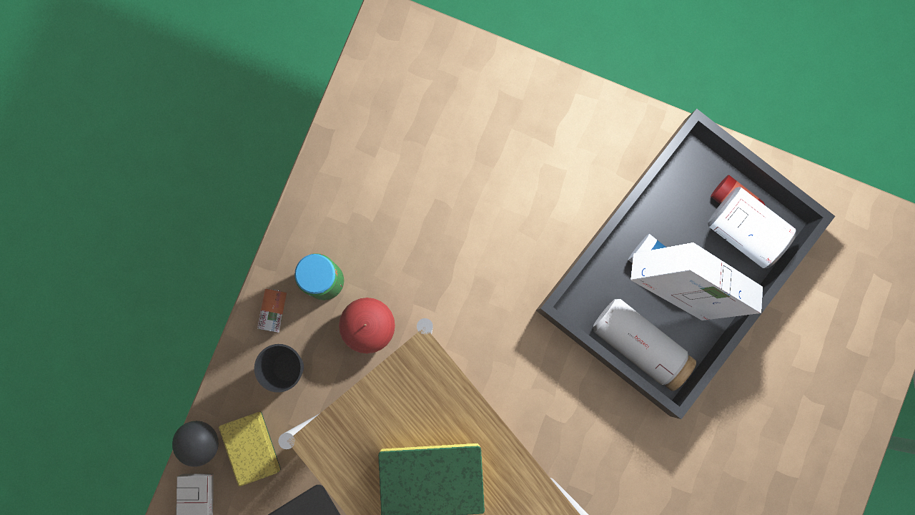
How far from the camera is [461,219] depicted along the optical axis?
168.3 centimetres

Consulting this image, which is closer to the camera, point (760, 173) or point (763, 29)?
point (760, 173)

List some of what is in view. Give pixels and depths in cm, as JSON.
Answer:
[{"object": "sponge", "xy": [249, 448], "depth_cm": 160.5}, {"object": "battery", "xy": [271, 310], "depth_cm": 163.0}]

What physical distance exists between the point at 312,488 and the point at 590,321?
1.600 feet

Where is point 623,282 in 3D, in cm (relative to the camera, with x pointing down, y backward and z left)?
(3.8, -167.8, -25.5)

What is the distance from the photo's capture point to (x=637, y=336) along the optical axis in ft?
5.274

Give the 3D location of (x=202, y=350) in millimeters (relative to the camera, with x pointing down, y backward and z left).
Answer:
(215, -2520, 587)

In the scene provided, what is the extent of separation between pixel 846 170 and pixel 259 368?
5.342ft

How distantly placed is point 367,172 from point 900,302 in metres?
0.848

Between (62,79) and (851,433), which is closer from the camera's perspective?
(851,433)

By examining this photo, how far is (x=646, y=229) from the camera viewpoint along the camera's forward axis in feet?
5.532

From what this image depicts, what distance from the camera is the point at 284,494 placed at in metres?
1.639

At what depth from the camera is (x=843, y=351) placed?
1.681 meters

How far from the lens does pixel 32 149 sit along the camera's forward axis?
2.550 metres

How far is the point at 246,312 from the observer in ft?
5.452

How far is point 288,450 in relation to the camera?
5.398ft

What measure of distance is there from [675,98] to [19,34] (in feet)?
5.104
